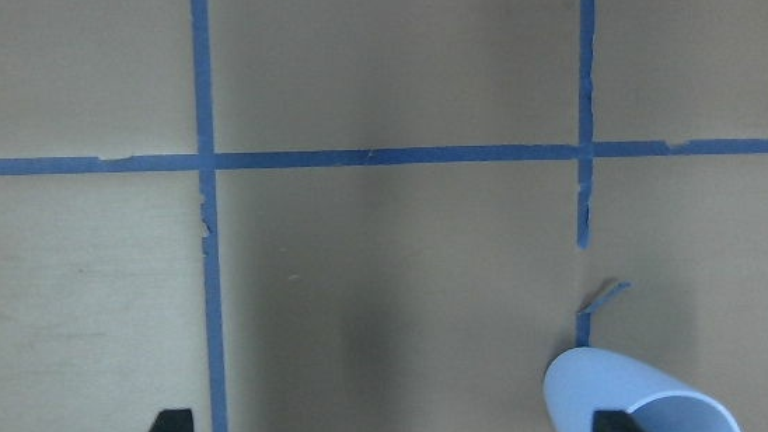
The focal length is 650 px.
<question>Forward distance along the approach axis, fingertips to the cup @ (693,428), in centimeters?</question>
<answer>19.6 centimeters</answer>
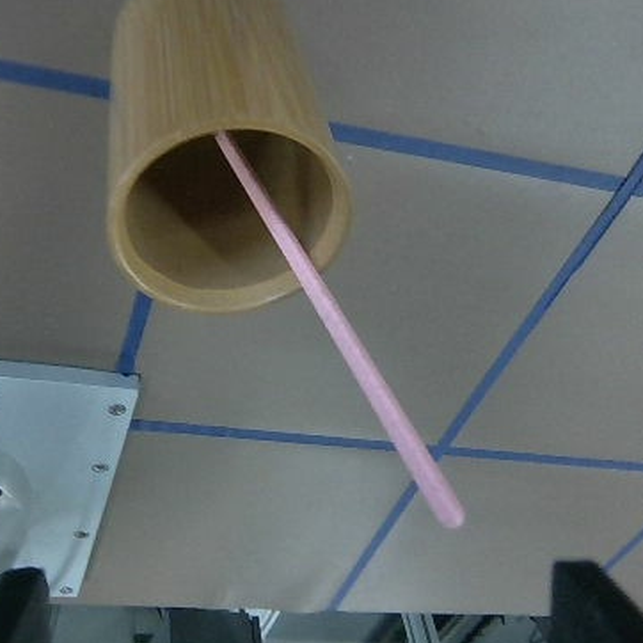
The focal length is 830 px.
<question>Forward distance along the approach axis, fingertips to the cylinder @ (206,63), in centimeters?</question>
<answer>13.0 centimeters</answer>
